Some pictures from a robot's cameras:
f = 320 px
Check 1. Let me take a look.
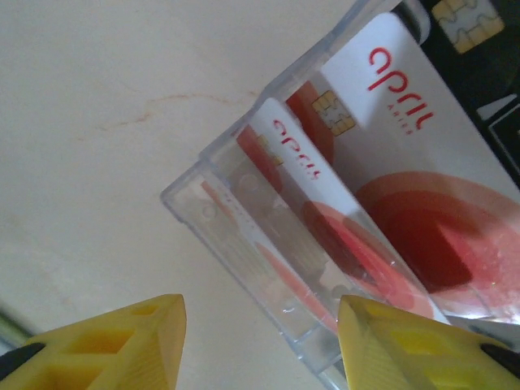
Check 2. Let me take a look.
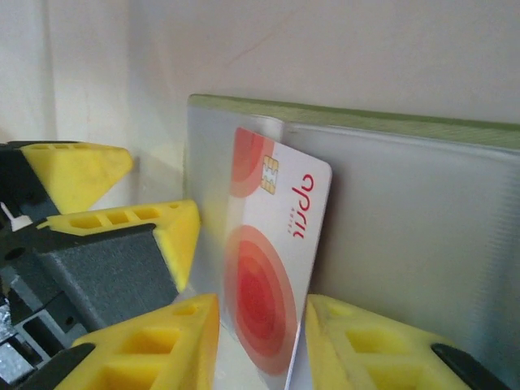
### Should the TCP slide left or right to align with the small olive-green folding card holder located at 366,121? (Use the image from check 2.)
Right

